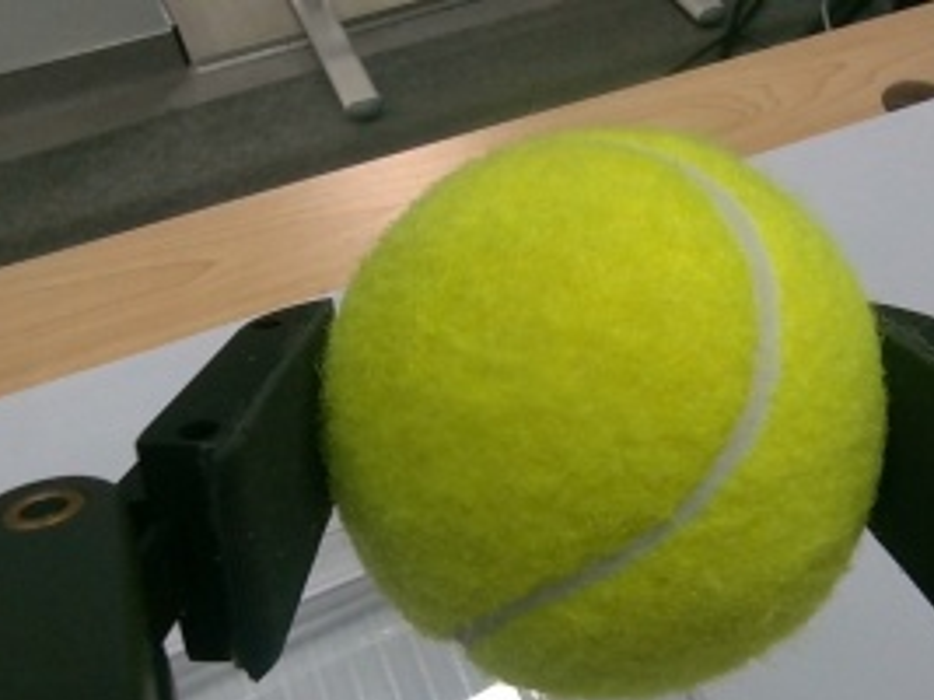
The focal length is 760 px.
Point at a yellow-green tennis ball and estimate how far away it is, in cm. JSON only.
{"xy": [606, 362], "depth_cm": 7.7}
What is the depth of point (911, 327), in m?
0.099
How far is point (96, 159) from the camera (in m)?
1.374
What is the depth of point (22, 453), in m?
0.285
